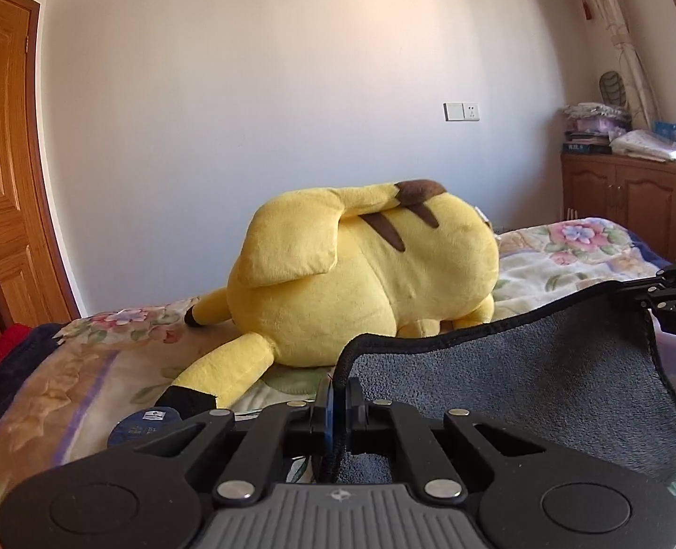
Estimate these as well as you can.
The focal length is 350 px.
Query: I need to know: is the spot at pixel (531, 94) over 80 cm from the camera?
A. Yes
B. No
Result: A
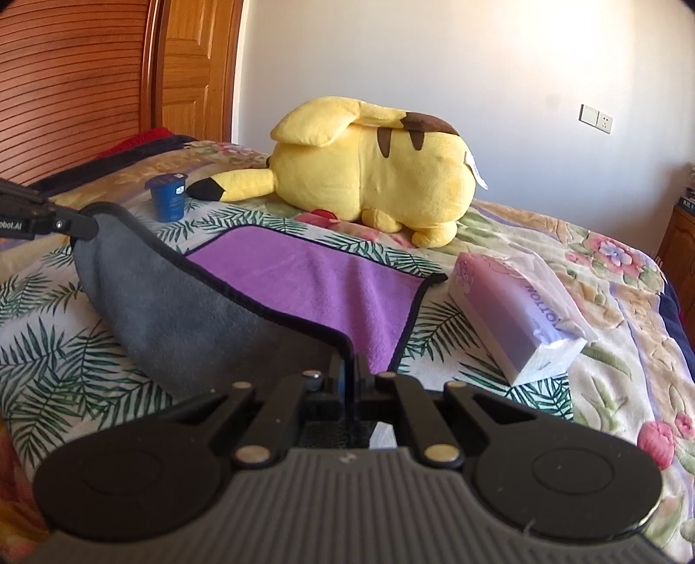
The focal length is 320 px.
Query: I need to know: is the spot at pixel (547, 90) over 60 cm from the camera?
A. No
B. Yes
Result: B
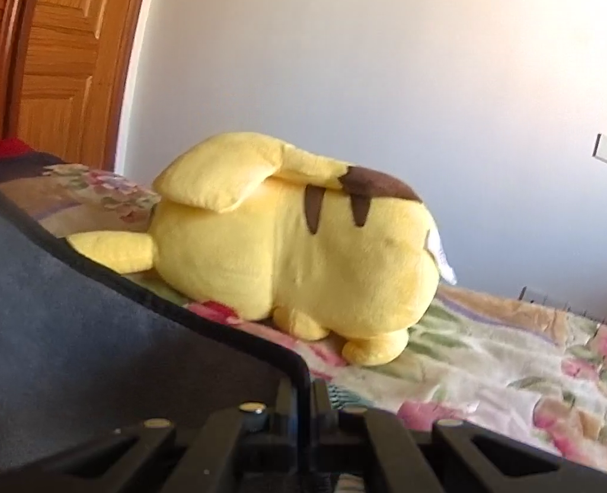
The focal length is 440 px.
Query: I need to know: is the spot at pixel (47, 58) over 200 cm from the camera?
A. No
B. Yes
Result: A
